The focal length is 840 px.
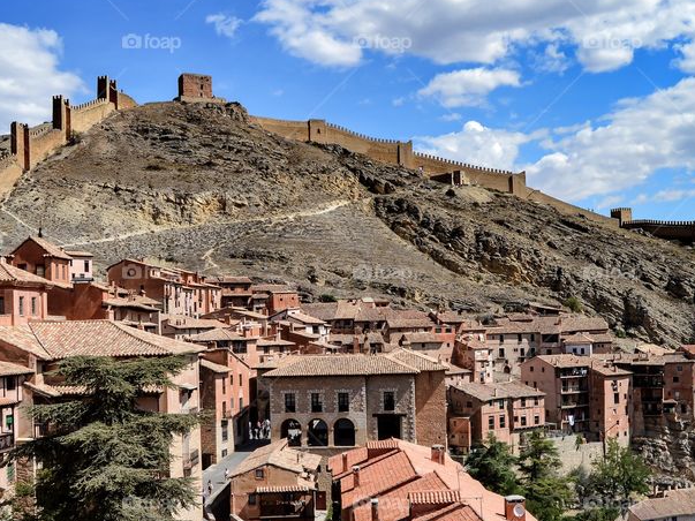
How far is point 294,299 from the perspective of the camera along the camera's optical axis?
77559 millimetres

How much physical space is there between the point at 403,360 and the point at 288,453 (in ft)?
39.3

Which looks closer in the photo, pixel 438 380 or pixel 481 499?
pixel 481 499

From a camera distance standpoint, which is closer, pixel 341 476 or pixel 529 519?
pixel 529 519

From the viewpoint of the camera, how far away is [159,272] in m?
68.1

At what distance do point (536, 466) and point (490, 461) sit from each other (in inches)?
215

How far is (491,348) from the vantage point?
72.0 meters

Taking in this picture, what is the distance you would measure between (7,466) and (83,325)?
6893mm

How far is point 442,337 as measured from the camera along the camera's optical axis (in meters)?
69.5

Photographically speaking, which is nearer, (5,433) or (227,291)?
(5,433)

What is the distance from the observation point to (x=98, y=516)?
19473 millimetres

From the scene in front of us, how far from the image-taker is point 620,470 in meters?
61.8

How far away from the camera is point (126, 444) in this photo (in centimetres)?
2010

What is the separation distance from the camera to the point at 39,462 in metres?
24.3

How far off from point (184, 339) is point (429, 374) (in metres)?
14.7

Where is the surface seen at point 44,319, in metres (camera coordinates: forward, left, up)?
(31.40, 11.27, -2.22)

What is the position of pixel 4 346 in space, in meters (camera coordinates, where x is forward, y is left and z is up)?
(25.74, 10.48, -2.63)

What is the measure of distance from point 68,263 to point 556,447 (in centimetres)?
3447

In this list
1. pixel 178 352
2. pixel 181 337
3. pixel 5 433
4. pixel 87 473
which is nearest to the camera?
pixel 87 473

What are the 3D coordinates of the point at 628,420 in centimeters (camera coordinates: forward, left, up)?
(6953, -2353, -1337)

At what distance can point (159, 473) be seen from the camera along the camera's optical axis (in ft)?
71.0

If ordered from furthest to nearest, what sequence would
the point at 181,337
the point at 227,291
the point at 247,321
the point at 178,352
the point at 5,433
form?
1. the point at 227,291
2. the point at 247,321
3. the point at 181,337
4. the point at 178,352
5. the point at 5,433

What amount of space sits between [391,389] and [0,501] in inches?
901
